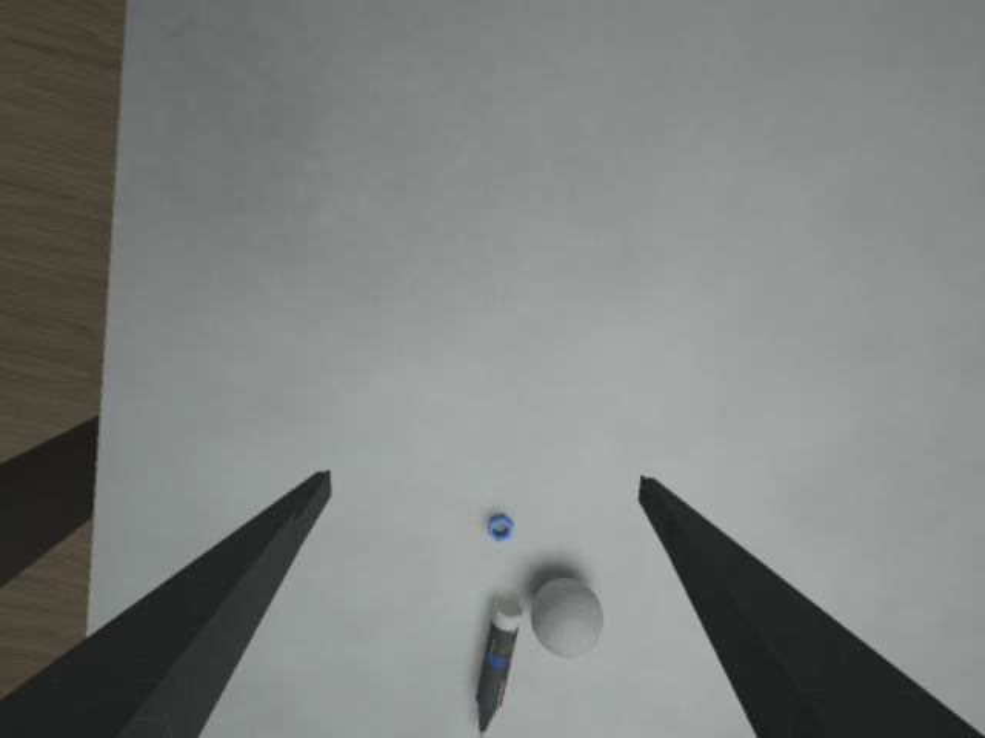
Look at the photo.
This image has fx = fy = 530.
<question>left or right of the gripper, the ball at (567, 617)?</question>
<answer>My answer: right.</answer>
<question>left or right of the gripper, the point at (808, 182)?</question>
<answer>My answer: right.</answer>
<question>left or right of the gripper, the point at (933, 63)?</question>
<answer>My answer: right.</answer>
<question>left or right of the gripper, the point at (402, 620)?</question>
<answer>My answer: left.</answer>
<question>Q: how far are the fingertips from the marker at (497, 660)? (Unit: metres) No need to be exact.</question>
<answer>I estimate 0.19 m.</answer>
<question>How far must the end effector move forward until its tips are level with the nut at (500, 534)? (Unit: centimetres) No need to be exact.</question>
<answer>That'd be 12 cm.</answer>
